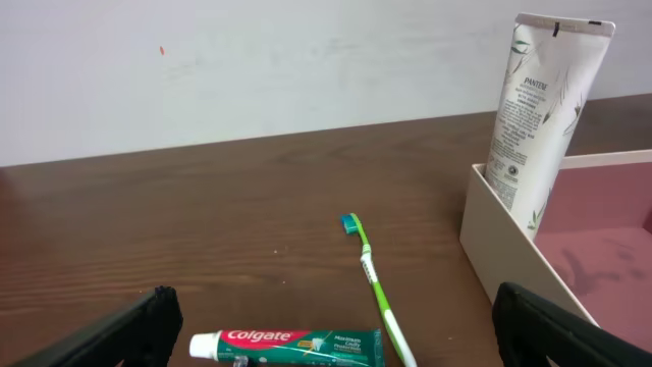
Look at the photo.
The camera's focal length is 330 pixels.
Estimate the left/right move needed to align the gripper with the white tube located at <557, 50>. 14.7 centimeters right
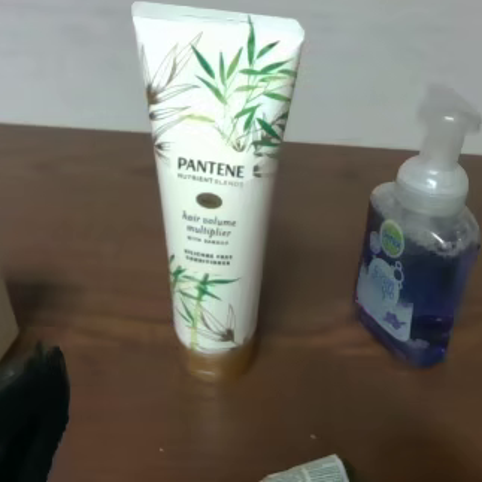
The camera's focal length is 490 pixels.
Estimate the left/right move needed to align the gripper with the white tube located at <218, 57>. 3.9 centimeters left
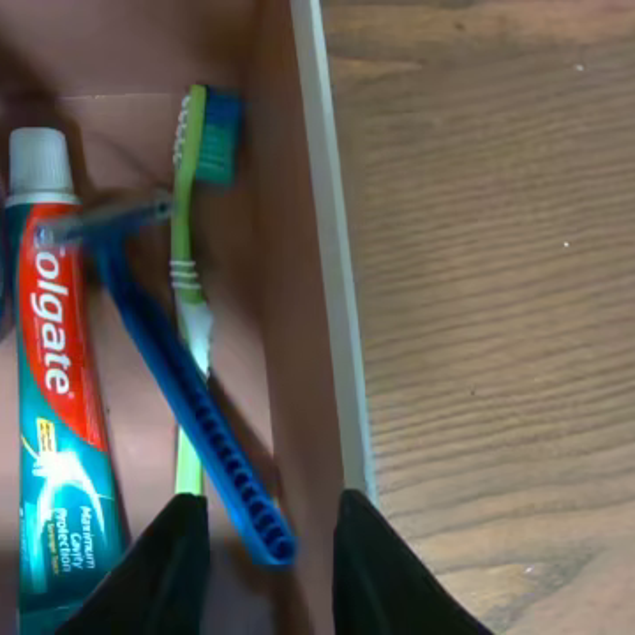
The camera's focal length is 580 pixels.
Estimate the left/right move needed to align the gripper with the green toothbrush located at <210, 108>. 1.4 centimeters left
